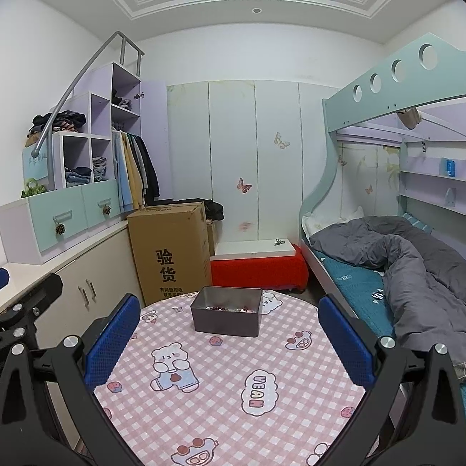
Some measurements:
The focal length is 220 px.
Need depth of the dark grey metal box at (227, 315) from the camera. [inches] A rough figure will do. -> 17 in
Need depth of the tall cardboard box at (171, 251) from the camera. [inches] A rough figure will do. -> 51 in
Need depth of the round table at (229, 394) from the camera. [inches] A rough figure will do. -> 12 in
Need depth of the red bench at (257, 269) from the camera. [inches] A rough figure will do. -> 67 in
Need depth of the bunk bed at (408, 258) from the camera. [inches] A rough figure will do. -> 32 in
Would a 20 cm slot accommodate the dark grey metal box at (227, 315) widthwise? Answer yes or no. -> yes
